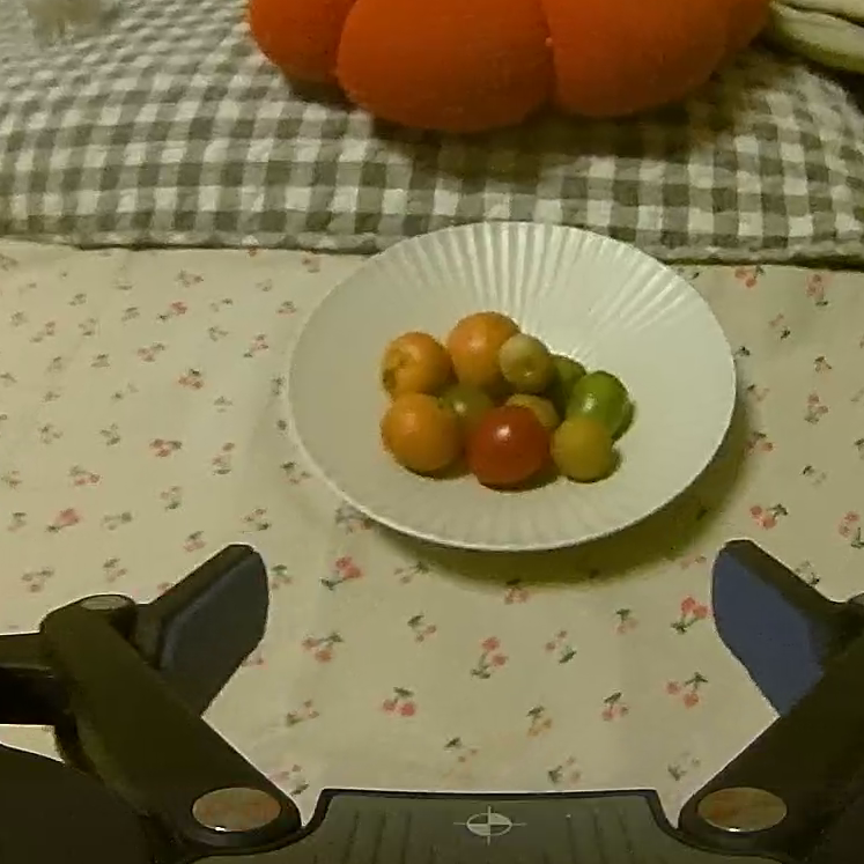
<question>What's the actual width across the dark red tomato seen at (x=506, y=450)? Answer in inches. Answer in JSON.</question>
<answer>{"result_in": 1.4}</answer>
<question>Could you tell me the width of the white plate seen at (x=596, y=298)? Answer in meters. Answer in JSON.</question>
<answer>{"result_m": 0.209}</answer>
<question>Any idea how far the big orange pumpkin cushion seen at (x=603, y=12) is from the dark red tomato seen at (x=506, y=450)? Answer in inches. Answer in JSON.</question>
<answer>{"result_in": 10.2}</answer>
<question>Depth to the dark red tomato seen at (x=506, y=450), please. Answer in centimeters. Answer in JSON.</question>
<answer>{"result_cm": 36.7}</answer>
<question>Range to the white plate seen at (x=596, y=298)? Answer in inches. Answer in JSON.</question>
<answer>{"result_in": 17.9}</answer>
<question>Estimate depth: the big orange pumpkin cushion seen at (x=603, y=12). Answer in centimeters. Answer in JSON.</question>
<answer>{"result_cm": 46.3}</answer>
